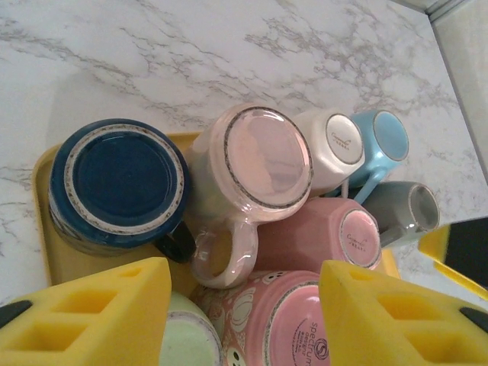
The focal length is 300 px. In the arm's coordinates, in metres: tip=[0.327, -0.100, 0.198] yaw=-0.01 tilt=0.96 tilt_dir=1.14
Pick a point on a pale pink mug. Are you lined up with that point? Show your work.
Pale pink mug: at (259, 164)
Spot straight below the gripper: (134, 278)
Error right in the picture ≈ 0.048 m
Error up in the picture ≈ 0.071 m
Picture right, in the arm's axes = (cos(yaw), sin(yaw)) = (cos(-0.01), sin(-0.01)) = (1.000, -0.010)
Picture up, in the arm's axes = (-sin(yaw), cos(yaw)) = (0.010, 1.000)
Move = error right · picture right + error up · picture up = 0.048 · (1.000, -0.010) + 0.071 · (0.010, 1.000) = (0.049, 0.071) m
Goal = tip + move = (0.327, -0.100) + (0.049, 0.071) = (0.376, -0.029) m
Length of the move = √(0.049² + 0.071²) = 0.086 m
Lined up (within 0.02 m)? 0.086 ≥ 0.02, so no
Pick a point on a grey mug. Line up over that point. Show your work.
Grey mug: at (408, 213)
Spot straight below the gripper: (134, 278)
Error right in the picture ≈ 0.232 m
Error up in the picture ≈ 0.064 m
Picture right, in the arm's axes = (cos(yaw), sin(yaw)) = (cos(-0.01), sin(-0.01)) = (1.000, -0.010)
Picture up, in the arm's axes = (-sin(yaw), cos(yaw)) = (0.010, 1.000)
Move = error right · picture right + error up · picture up = 0.232 · (1.000, -0.010) + 0.064 · (0.010, 1.000) = (0.233, 0.062) m
Goal = tip + move = (0.327, -0.100) + (0.233, 0.062) = (0.560, -0.038) m
Length of the move = √(0.233² + 0.062²) = 0.241 m
Already lined up (within 0.02 m)? 0.241 ≥ 0.02, so no
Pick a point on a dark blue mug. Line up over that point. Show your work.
Dark blue mug: at (118, 183)
Spot straight below the gripper: (134, 278)
Error right in the picture ≈ -0.032 m
Error up in the picture ≈ 0.054 m
Picture right, in the arm's axes = (cos(yaw), sin(yaw)) = (cos(-0.01), sin(-0.01)) = (1.000, -0.010)
Picture up, in the arm's axes = (-sin(yaw), cos(yaw)) = (0.010, 1.000)
Move = error right · picture right + error up · picture up = -0.032 · (1.000, -0.010) + 0.054 · (0.010, 1.000) = (-0.031, 0.054) m
Goal = tip + move = (0.327, -0.100) + (-0.031, 0.054) = (0.296, -0.046) m
Length of the move = √((-0.031)² + 0.054²) = 0.062 m
Already lined up (within 0.02 m)? 0.062 ≥ 0.02, so no
